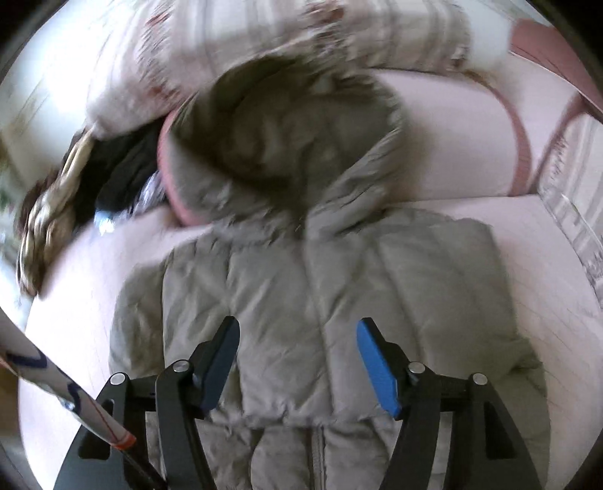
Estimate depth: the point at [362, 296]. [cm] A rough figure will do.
23 cm.
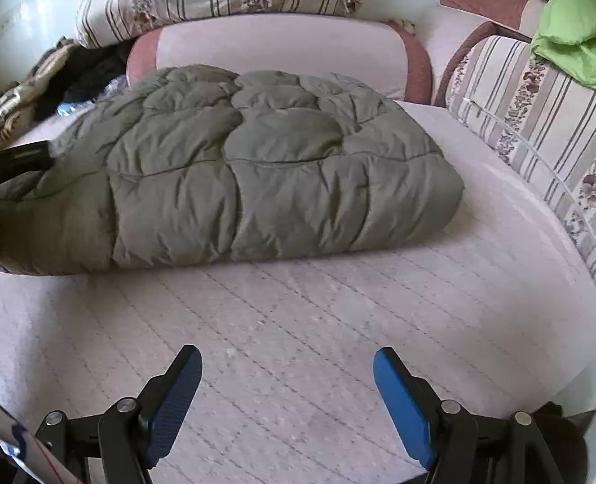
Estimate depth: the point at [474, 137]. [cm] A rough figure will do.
54 cm.
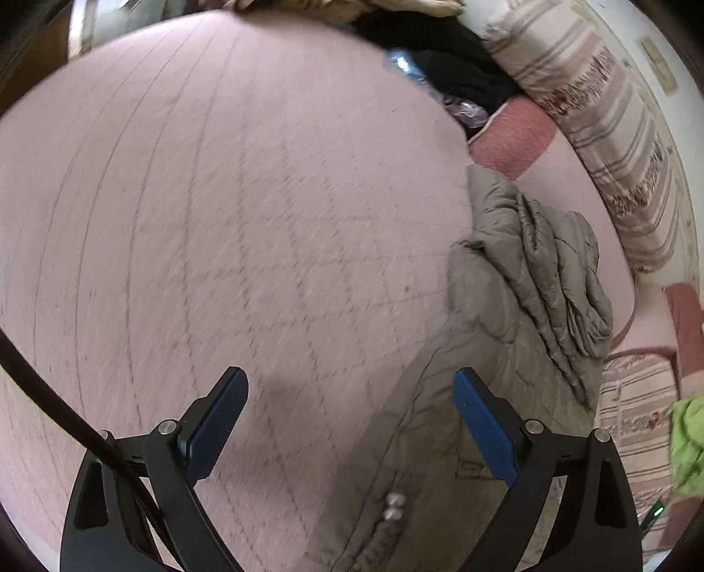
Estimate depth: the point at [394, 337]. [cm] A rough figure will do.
19 cm.
